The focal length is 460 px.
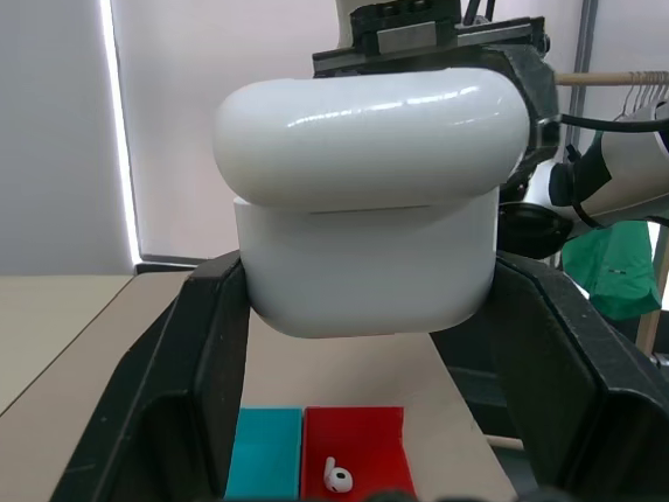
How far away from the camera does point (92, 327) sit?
20.97 inches

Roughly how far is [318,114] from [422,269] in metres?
0.035

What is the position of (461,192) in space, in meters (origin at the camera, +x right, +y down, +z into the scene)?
(0.021, -0.010, 0.075)

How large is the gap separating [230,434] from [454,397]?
352mm

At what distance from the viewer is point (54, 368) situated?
1.453 ft

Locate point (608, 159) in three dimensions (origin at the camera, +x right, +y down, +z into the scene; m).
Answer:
(0.178, -0.059, 0.298)

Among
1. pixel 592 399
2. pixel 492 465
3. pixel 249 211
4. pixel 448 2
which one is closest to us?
pixel 592 399

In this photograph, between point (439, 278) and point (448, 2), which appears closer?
point (439, 278)

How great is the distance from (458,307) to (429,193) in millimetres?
26

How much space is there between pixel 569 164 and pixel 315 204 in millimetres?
316

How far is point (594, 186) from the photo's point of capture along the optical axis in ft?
1.018

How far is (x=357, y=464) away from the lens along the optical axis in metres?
0.314

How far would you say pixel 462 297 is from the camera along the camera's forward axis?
8.8 cm

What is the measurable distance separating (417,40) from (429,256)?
96 mm

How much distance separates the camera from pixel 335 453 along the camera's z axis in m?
0.321

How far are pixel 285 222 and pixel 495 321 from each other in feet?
0.150

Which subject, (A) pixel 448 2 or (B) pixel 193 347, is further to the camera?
(A) pixel 448 2

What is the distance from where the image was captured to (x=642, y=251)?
85.0 centimetres

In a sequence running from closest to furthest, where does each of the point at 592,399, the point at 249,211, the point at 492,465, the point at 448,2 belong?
the point at 592,399 → the point at 249,211 → the point at 448,2 → the point at 492,465

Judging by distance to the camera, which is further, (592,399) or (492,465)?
(492,465)

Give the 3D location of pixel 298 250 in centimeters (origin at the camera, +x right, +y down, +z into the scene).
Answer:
(-0.7, 0.0, 8.5)

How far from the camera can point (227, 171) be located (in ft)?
0.239

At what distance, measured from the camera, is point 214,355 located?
67mm
